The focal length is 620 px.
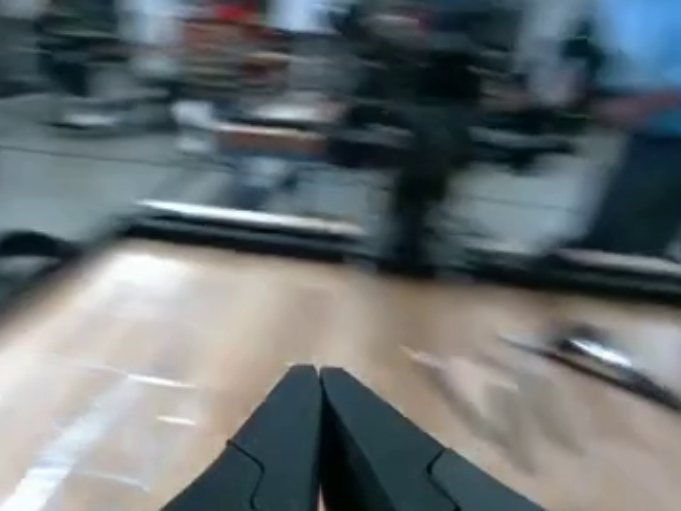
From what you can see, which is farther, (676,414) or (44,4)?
(44,4)

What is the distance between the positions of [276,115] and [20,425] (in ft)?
5.006

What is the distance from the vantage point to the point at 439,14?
0.595 meters

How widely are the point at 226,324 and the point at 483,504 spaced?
1.735 feet

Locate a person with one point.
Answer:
(668, 77)

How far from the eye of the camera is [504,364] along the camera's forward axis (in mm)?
555

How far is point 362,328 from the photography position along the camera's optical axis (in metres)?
0.596

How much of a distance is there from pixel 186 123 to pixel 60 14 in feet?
3.685

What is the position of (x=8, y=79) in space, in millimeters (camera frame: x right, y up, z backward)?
(-2287, 1219, -4099)

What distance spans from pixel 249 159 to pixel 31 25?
3258 millimetres

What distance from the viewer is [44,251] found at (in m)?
0.631

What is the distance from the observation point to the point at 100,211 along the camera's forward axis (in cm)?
348.2

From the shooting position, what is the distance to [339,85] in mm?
578

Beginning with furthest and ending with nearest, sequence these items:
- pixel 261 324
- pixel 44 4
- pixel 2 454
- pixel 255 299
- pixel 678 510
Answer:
pixel 44 4
pixel 255 299
pixel 261 324
pixel 678 510
pixel 2 454

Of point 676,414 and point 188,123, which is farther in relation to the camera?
point 188,123

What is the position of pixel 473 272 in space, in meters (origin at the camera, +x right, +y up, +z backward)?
(0.153, -0.021, -0.749)

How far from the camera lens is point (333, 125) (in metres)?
0.578

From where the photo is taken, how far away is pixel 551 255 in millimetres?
768
